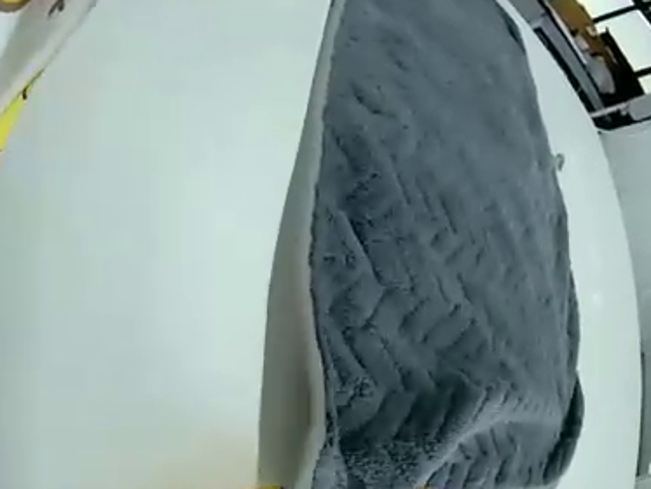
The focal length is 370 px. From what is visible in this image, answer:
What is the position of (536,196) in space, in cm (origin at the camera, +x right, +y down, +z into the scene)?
(18.6, -5.1, 29.0)

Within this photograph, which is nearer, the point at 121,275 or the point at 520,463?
the point at 121,275

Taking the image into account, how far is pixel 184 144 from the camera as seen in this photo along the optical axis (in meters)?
0.128

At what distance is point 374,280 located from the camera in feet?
0.498

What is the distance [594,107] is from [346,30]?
2.810m

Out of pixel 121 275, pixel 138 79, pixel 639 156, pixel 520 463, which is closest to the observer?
pixel 121 275

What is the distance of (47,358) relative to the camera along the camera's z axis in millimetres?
81

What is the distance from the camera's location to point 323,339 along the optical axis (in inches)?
5.12

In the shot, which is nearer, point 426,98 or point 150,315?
point 150,315

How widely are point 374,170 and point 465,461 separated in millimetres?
153

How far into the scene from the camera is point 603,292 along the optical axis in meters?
0.433

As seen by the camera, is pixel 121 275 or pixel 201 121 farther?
pixel 201 121

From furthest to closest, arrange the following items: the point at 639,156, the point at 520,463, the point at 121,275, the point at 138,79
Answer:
the point at 639,156 → the point at 520,463 → the point at 138,79 → the point at 121,275

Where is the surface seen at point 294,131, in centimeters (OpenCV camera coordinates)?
(-1.4, -5.1, 16.0)

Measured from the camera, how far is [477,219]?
216mm

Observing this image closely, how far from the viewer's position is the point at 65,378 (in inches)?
3.26

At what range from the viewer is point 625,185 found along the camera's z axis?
1.990 m

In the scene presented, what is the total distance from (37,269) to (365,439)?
0.423ft

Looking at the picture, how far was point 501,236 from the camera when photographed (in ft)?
0.755

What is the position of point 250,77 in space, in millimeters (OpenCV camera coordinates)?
(-35, -78, 155)

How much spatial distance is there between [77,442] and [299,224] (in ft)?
0.364

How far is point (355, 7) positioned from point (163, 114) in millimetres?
165

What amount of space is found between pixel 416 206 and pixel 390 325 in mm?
65
